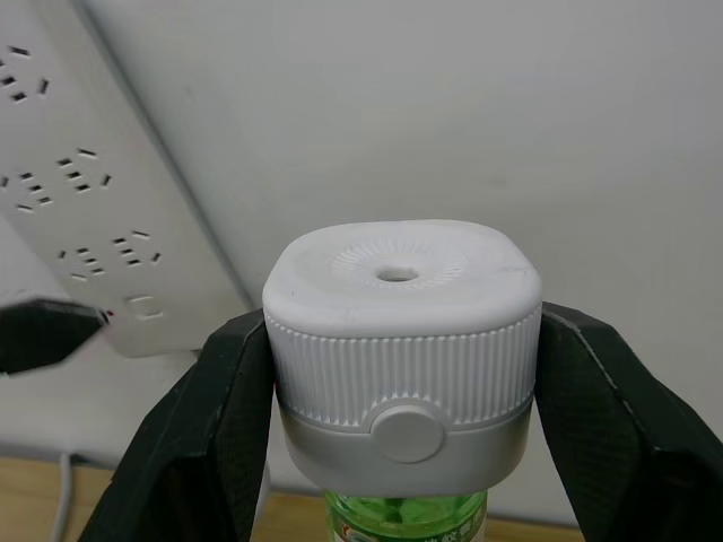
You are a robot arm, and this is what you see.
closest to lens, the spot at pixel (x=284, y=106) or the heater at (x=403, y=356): the heater at (x=403, y=356)
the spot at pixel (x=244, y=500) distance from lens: 69mm
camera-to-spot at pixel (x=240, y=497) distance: 67mm
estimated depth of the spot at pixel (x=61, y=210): 212mm
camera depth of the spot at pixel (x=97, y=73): 180mm
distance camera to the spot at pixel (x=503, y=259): 91mm
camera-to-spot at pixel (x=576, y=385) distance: 74mm
